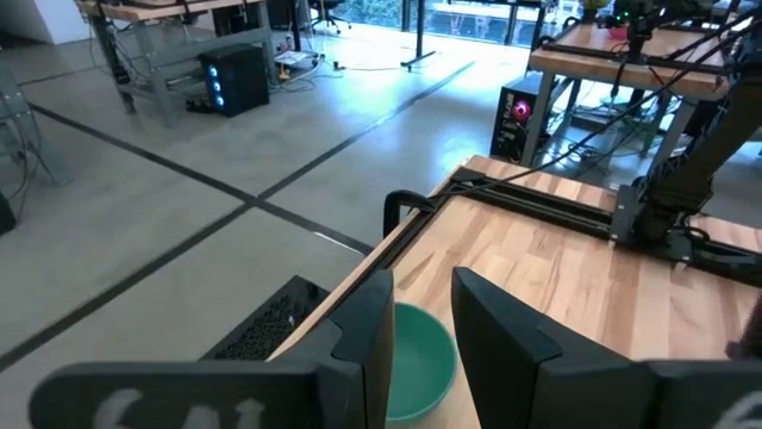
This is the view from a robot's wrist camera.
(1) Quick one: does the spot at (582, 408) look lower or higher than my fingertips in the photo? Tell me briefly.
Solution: In the photo, the spot at (582, 408) appears lower than the fingertips.
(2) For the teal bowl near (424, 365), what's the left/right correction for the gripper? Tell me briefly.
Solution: Just about 3.7 centimetres to the right.
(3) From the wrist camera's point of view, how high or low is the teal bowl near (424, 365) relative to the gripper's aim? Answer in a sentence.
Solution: Jog 26.8 centimetres down.
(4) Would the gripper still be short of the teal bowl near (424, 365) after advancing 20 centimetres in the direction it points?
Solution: Yes
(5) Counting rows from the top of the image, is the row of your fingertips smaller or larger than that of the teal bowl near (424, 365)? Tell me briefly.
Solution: The row number is smaller for the fingertips.
